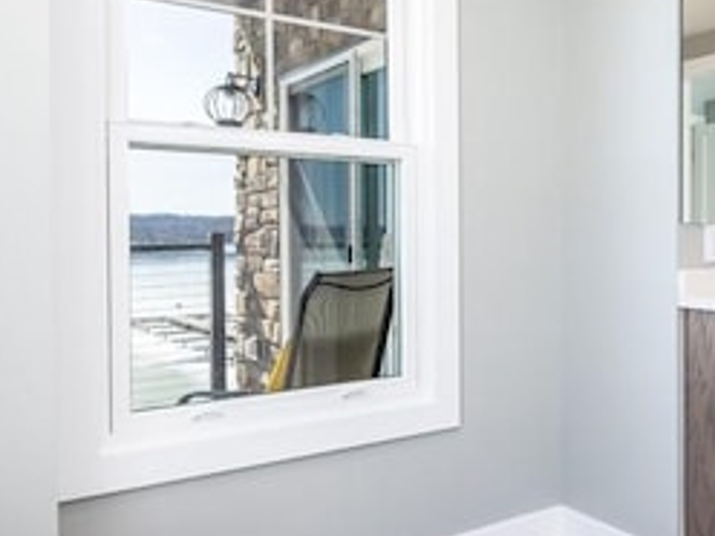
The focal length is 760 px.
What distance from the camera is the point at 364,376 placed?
7.93ft

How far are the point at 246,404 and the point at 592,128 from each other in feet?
4.44

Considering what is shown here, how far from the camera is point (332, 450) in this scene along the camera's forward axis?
2.27 m

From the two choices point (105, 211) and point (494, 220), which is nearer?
point (105, 211)

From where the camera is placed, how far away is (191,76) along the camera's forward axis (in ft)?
7.17

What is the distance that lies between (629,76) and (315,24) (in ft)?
3.14

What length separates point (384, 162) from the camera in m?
2.39

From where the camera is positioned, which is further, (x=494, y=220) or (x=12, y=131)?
(x=494, y=220)

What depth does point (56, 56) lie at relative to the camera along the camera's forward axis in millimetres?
1957

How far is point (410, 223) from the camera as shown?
2398 mm

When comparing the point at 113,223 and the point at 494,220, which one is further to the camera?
the point at 494,220

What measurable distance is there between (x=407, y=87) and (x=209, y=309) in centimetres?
87

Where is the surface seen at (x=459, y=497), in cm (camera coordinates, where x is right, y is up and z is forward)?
(34, -73, 245)

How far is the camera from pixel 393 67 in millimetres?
2392

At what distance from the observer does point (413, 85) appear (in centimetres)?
237

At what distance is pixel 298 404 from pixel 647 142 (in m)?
1.29

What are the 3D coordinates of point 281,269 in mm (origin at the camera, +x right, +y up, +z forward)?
(-195, -3, 2377)

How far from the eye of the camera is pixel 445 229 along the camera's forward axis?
93.5 inches

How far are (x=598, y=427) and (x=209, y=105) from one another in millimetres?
1542

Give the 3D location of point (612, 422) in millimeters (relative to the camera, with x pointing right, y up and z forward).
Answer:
(833, -507, 2377)

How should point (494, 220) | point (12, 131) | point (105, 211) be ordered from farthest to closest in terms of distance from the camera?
point (494, 220), point (105, 211), point (12, 131)

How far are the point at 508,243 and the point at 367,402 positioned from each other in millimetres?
674

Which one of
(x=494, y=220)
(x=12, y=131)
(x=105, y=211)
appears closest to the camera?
(x=12, y=131)
